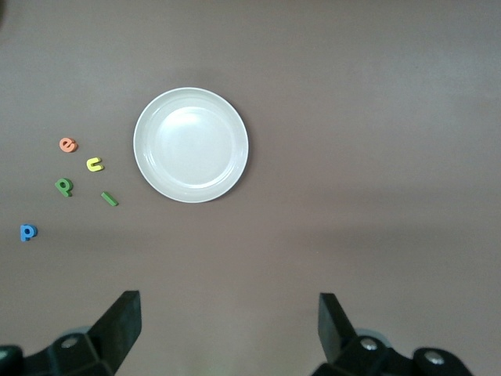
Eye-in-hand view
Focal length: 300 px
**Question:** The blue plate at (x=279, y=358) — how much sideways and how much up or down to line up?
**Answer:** This photo doesn't show any blue plate.

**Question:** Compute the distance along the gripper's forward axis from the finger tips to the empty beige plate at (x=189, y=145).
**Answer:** The fingertips would draw level with the empty beige plate at (x=189, y=145) after a forward move of 394 mm.

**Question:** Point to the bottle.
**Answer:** I can't answer that: there isn't a bottle in the photo.

